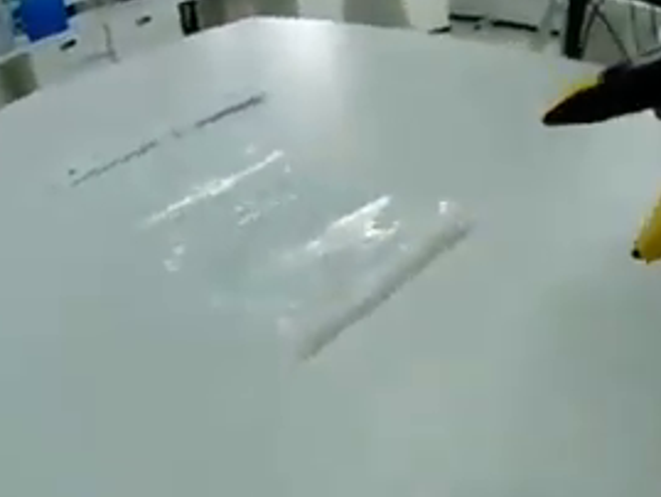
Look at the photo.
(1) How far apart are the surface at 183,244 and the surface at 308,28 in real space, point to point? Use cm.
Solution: 86.8
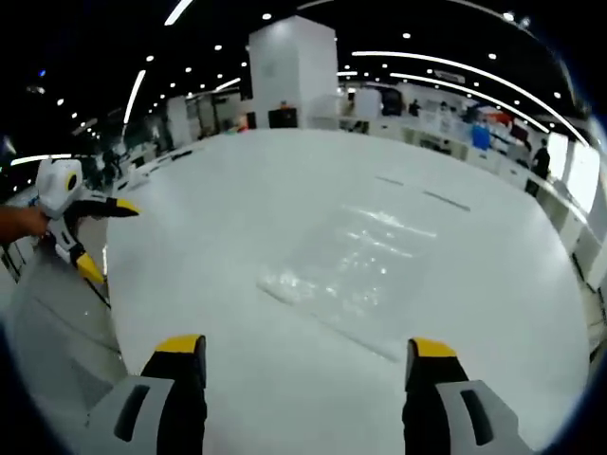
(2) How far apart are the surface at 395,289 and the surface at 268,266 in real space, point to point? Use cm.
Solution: 15.1
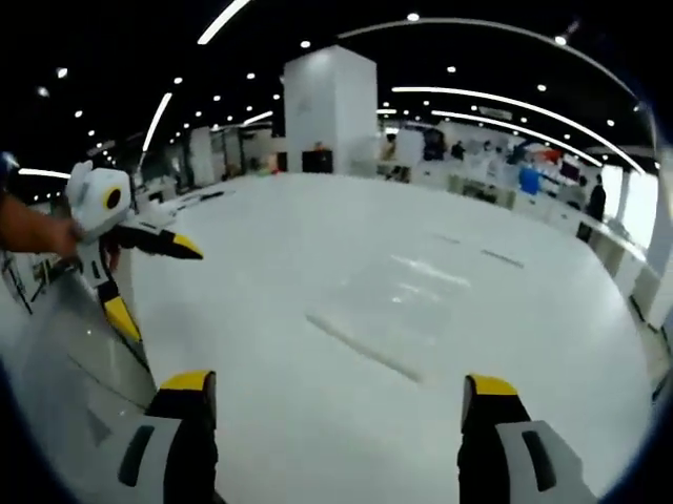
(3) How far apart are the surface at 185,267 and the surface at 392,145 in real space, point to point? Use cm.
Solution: 258.9
